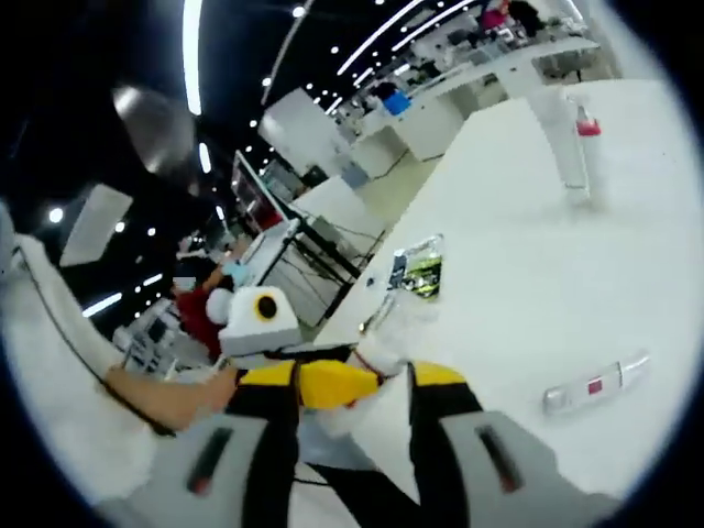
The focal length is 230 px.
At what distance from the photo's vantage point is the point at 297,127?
388.9cm

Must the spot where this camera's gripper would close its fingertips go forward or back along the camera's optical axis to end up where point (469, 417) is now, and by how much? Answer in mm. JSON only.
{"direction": "back", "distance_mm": 70}

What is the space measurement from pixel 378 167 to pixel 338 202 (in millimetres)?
1871

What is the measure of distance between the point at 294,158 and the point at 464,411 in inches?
196.84

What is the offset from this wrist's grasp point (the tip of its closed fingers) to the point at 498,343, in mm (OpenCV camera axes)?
(157, 40, 88)

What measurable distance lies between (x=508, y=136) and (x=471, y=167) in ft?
0.553

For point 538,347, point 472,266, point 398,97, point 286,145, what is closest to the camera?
point 538,347

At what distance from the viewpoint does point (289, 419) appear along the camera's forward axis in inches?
2.62

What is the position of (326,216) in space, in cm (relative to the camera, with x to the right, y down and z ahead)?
(-23.4, -38.9, 193.9)

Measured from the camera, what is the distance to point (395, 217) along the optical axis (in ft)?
7.565

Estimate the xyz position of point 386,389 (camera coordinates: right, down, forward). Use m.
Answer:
(0.046, 0.179, 0.284)

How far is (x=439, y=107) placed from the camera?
75.98 inches

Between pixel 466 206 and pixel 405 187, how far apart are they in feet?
7.786

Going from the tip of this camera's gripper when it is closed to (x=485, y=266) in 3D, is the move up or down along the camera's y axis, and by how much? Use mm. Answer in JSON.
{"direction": "up", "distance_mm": 48}

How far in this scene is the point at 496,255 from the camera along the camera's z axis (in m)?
0.297

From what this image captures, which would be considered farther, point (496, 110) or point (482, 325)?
point (496, 110)

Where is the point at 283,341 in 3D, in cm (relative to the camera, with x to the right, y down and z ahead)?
(-6.7, 7.6, 20.3)

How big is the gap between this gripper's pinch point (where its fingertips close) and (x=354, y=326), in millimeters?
313

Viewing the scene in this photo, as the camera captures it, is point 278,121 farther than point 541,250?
Yes

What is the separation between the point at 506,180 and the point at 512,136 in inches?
8.88

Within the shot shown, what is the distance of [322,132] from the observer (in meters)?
4.059

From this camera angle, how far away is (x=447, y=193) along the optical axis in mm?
513

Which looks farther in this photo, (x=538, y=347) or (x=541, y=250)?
(x=541, y=250)

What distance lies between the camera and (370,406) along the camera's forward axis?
0.281 metres

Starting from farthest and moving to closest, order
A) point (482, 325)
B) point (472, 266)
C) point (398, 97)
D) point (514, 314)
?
point (398, 97) > point (472, 266) > point (482, 325) > point (514, 314)

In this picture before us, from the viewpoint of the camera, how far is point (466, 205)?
1.402 ft

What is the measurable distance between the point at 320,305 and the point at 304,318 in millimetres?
188
